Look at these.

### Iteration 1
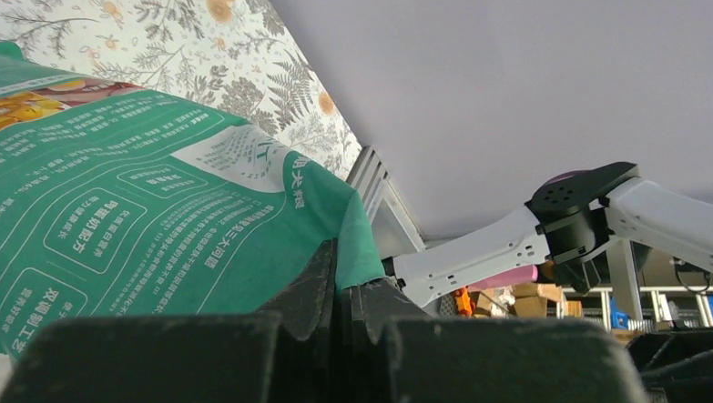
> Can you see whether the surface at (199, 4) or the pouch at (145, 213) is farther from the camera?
surface at (199, 4)
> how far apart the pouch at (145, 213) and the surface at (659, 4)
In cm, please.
63.9
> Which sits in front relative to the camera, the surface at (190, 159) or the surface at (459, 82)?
surface at (190, 159)
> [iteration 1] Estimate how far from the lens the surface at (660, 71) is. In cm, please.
55.5
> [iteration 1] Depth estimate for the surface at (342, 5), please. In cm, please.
62.7

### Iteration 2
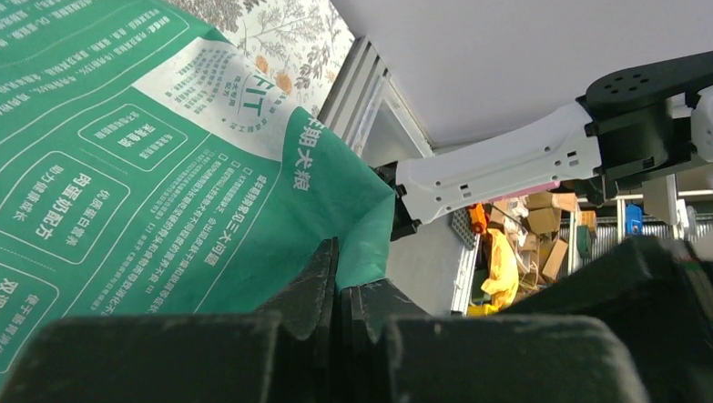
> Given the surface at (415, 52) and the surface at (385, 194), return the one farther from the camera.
surface at (415, 52)
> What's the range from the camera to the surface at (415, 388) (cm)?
3.0
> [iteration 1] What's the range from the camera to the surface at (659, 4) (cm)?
50.1
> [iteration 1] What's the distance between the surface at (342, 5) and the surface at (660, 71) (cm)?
47.8
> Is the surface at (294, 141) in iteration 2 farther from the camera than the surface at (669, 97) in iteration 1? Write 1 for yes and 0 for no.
0
